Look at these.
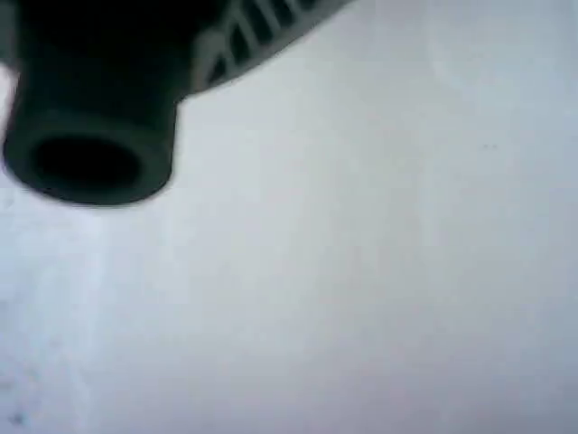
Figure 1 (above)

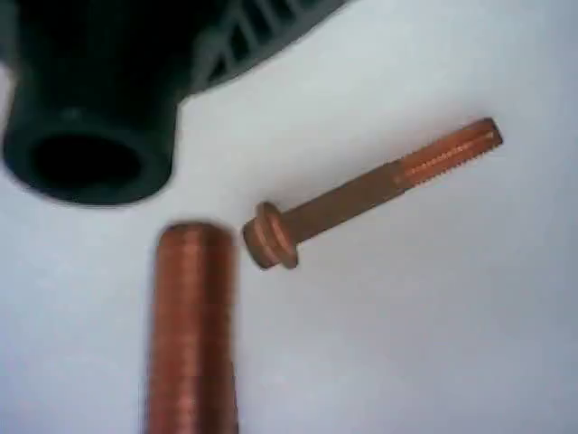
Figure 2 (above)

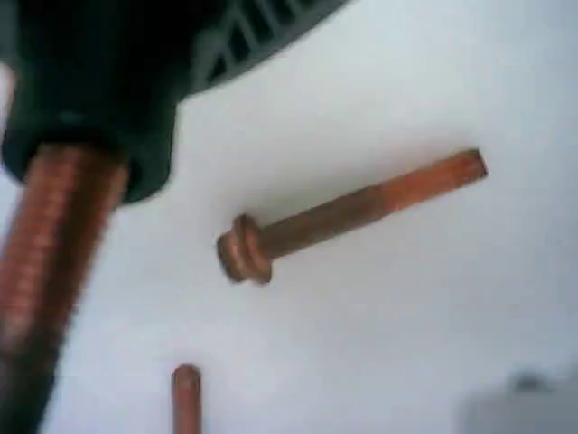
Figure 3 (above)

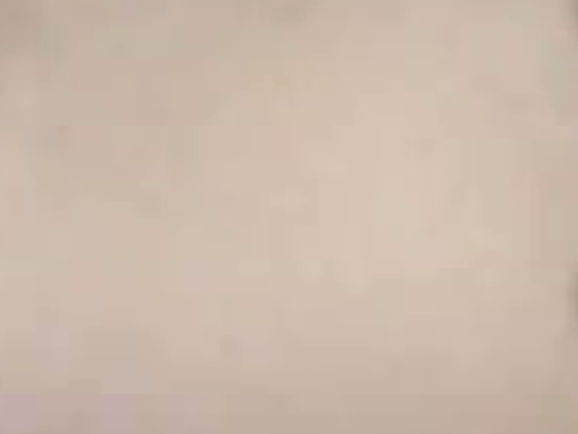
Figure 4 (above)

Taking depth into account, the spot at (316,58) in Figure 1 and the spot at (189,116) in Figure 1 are 7.6 cm apart.
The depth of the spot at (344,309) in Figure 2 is 24.4 cm.
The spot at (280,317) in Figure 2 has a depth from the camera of 24.1 cm.
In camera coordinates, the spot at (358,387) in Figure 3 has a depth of 21.3 cm.
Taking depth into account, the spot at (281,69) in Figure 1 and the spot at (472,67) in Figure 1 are 9.8 cm apart.
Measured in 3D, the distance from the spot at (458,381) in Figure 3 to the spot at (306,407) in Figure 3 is 8.4 cm.
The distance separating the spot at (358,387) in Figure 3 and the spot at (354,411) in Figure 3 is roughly 1.3 cm.
